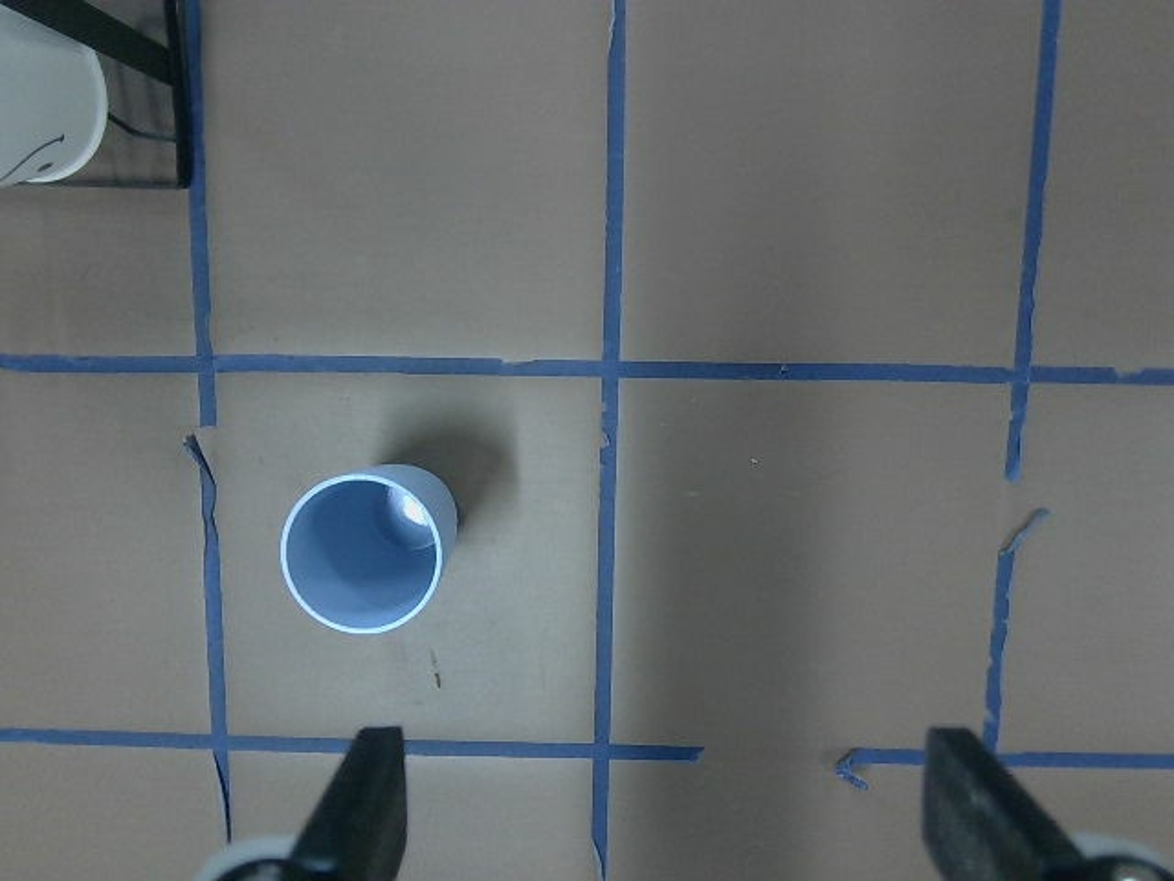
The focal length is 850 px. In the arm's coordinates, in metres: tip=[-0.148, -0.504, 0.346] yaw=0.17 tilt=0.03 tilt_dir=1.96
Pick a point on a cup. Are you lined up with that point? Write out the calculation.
Cup: pixel (369, 540)
Where the gripper would land: (621, 492)
Offset right in the image ≈ -0.150 m
Offset up in the image ≈ -0.024 m
Image right, in the arm's axes = (cos(yaw), sin(yaw)) = (cos(0.17), sin(0.17)) = (0.986, 0.169)
Image up, in the arm's axes = (-sin(yaw), cos(yaw)) = (-0.169, 0.986)
Move = offset right · image right + offset up · image up = -0.150 · (0.986, 0.169) + (-0.024) · (-0.169, 0.986) = (-0.144, -0.049) m
Goal = tip + move = (-0.148, -0.504) + (-0.144, -0.049) = (-0.292, -0.553) m
Distance to move = √((-0.144)² + (-0.049)²) = 0.152 m
Lined up (within 0.02 m)? 0.152 ≥ 0.02, so no
